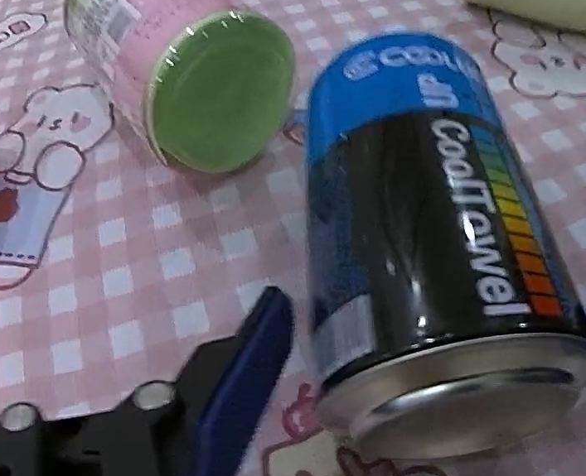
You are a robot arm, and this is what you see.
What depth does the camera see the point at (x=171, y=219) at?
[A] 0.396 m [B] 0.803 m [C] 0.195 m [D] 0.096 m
C
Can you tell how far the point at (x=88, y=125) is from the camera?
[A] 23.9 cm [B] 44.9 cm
A
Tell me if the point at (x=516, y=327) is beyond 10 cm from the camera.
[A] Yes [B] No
B
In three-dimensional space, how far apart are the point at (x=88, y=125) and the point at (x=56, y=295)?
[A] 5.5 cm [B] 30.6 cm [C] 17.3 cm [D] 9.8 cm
D
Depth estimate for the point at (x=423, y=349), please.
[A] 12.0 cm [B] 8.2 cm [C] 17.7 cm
B
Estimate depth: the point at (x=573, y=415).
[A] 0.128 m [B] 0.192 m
A
